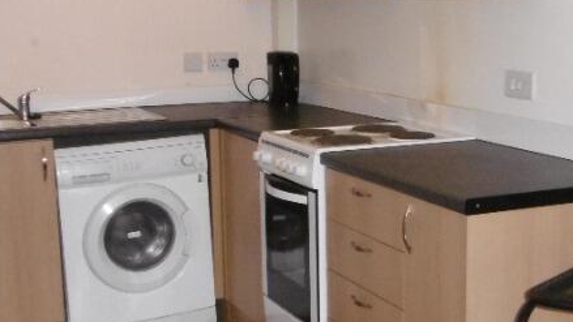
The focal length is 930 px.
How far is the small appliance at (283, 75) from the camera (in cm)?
435.3
